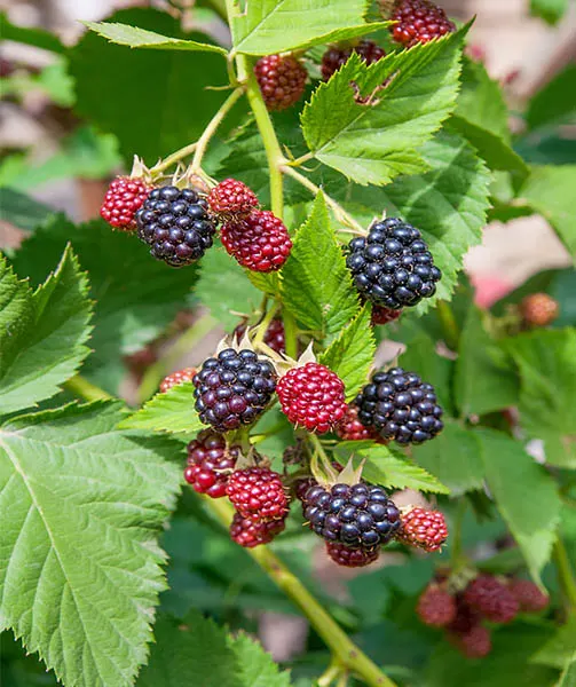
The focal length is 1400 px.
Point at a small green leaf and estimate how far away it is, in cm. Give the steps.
Position in the image: (318, 276)
Edge pixels: (317, 195), (324, 334)
Span in pixels = sqrt((324 - 317)**2 + (334 - 195)**2) = 139 px
Actual span ~ 3.6 cm
Distance from the camera = focal length * actual span / span in pixels = 1400 * 3.6 / 139 = 36.3 cm
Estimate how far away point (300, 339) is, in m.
0.372
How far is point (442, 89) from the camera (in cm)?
36.1
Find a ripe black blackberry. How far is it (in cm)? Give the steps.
Position in the image: (352, 514)
Edge pixels: (304, 503), (399, 524)
Span in pixels = sqrt((399 - 304)**2 + (524 - 503)**2) = 97 px
Actual span ~ 2.4 cm
Distance from the camera = focal length * actual span / span in pixels = 1400 * 2.4 / 97 = 34.6 cm
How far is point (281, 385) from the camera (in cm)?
34.3
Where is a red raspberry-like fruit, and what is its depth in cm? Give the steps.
Position in the image: (258, 242)
Edge pixels: (221, 230), (290, 250)
Span in pixels = sqrt((290 - 221)**2 + (250 - 230)**2) = 72 px
Actual span ~ 1.8 cm
Distance from the camera = focal length * actual span / span in pixels = 1400 * 1.8 / 72 = 35.0 cm
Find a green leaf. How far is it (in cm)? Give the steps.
Position in the image: (386, 111)
Edge pixels: (318, 159), (464, 34)
Span in pixels = sqrt((464 - 318)**2 + (159 - 34)**2) = 192 px
Actual span ~ 5.0 cm
Distance from the camera = focal length * actual span / span in pixels = 1400 * 5.0 / 192 = 36.5 cm
